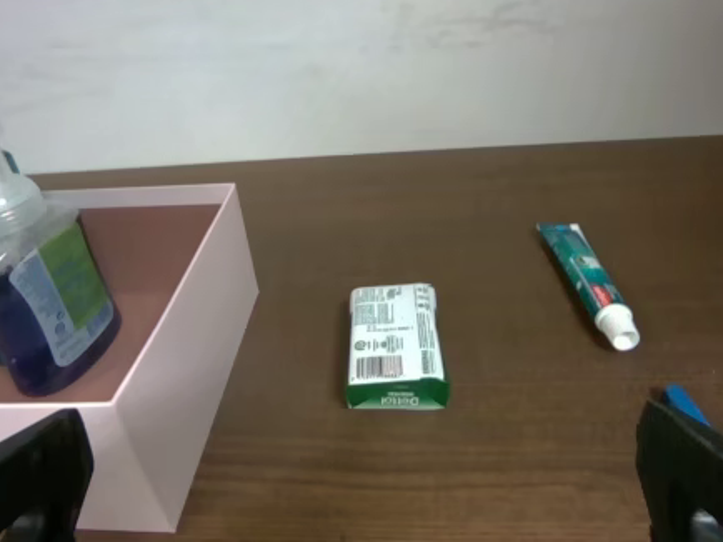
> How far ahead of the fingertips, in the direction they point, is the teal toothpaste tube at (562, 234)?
31.4 centimetres
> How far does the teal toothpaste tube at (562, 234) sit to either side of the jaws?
16.4 centimetres right
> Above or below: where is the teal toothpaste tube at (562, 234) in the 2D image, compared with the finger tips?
above
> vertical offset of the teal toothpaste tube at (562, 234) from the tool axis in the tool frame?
9.9 centimetres down
